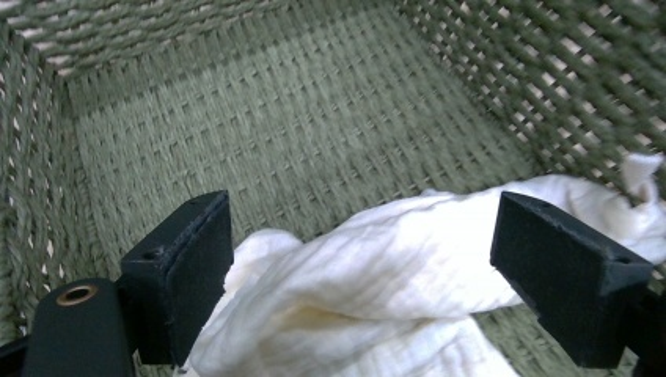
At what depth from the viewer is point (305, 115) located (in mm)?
234

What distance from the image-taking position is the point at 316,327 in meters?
0.162

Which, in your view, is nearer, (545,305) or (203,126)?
(545,305)

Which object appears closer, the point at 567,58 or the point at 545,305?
the point at 545,305

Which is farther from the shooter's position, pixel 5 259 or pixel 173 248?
pixel 5 259

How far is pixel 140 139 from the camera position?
0.232 metres

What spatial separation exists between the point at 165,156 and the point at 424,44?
200 millimetres

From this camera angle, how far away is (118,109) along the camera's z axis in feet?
0.800

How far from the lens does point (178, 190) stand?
0.215 m

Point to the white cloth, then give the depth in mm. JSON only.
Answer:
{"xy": [377, 299], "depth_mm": 157}

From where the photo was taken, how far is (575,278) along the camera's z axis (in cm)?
6.9

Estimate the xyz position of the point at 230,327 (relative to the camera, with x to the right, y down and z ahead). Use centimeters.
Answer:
(-5.0, 6.7, 16.4)

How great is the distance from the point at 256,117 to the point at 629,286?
8.45 inches

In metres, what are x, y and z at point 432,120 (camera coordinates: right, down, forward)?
(0.066, -0.045, 0.225)

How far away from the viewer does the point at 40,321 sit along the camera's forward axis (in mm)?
55

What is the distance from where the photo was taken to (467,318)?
0.541ft

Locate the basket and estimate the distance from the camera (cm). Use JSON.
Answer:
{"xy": [314, 118], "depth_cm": 23.2}

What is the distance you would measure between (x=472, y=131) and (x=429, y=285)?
0.367 feet

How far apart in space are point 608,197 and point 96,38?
32.9cm
